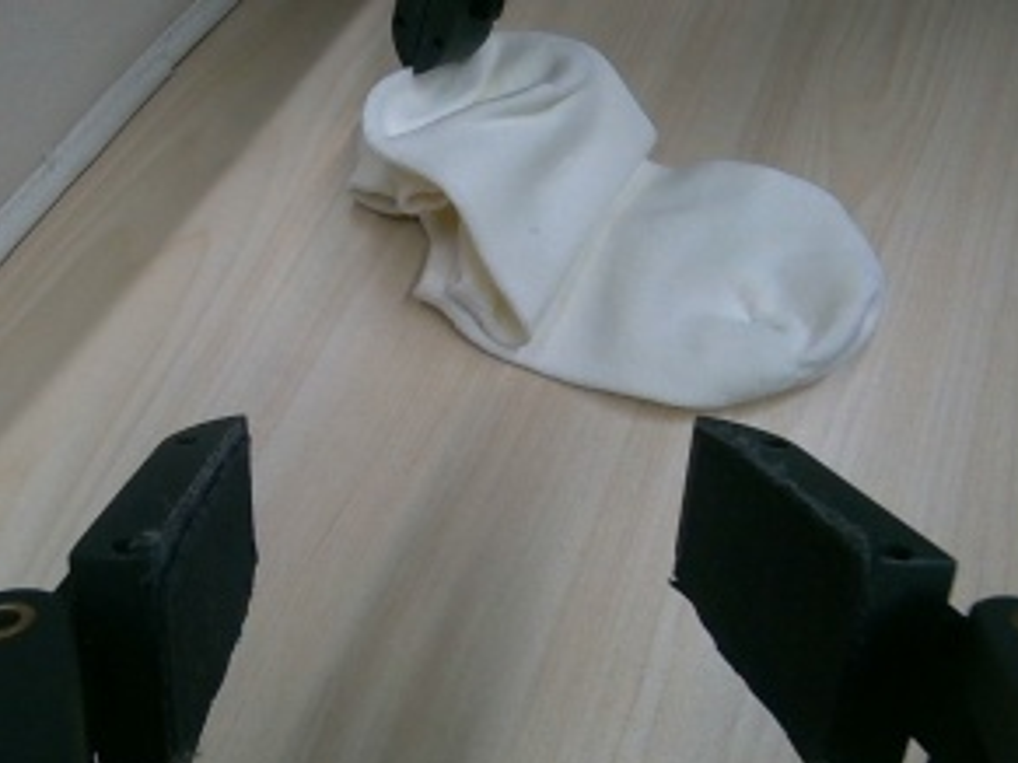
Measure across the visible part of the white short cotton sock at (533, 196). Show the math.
Actual size ≈ 14.3 cm
Endpoints: (373, 98), (820, 372)
Size in the image = √((820 - 373)² + (372 - 98)²) = 524 px
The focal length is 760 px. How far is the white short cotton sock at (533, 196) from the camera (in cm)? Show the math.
Depth = focal length × actual size / size in the image = 760 × 14.3 / 524 = 20.7 cm
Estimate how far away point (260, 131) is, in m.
0.234
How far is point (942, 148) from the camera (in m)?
0.243
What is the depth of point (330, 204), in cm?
22.4
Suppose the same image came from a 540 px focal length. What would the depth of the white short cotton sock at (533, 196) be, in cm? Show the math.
Depth = focal length × actual size / size in the image = 540 × 14.3 / 524 = 14.7 cm
